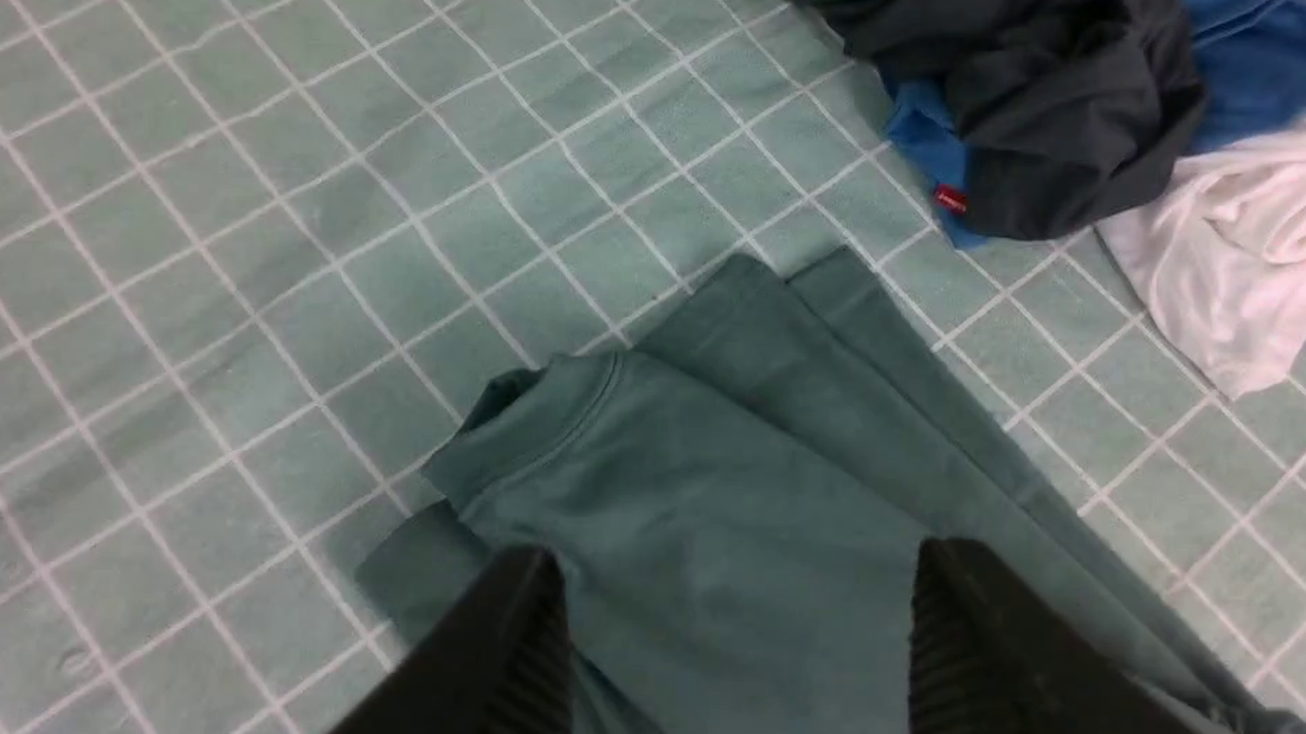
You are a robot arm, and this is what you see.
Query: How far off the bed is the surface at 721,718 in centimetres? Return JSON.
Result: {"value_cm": 6.0}
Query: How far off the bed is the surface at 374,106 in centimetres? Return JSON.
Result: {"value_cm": 0.0}
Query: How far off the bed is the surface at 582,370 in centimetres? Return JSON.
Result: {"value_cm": 4.9}
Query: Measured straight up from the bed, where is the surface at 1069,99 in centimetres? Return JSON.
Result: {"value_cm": 7.7}
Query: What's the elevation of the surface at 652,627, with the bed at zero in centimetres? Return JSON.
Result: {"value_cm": 5.5}
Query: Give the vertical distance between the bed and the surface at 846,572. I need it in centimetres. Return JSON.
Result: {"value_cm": 3.8}
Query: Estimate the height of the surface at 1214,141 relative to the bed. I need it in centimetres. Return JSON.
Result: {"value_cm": 3.6}
